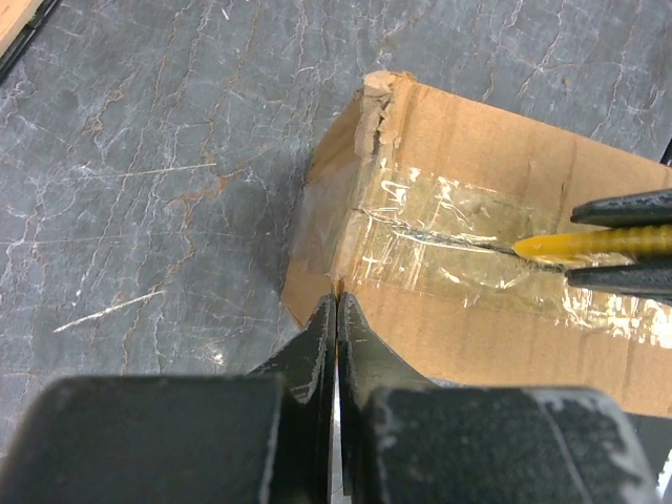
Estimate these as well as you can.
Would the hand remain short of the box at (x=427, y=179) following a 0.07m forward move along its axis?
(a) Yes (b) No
(b) No

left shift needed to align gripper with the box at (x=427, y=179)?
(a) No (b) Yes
(a) No

